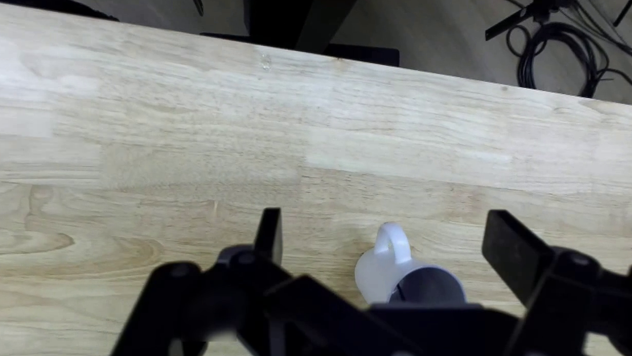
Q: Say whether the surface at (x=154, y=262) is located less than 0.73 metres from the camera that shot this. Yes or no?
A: yes
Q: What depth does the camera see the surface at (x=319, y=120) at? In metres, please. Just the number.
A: 0.464
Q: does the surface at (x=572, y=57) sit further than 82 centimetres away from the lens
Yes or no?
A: yes
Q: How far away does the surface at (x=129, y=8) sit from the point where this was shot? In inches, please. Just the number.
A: 42.8
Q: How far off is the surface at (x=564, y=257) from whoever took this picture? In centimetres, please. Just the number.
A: 11.6
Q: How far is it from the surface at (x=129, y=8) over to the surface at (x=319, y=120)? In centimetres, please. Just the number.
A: 92.6
